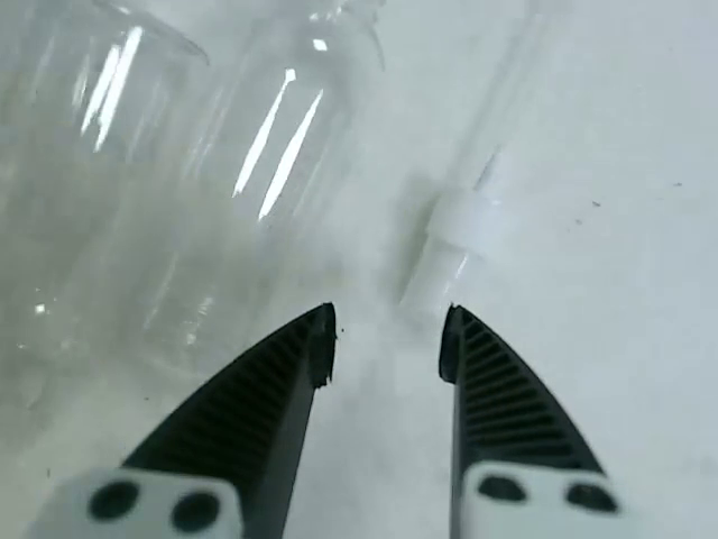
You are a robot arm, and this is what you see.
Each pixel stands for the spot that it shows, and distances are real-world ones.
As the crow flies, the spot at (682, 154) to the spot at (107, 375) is 20.6cm.
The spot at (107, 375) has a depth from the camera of 16.6cm.
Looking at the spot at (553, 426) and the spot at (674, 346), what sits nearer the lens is the spot at (553, 426).
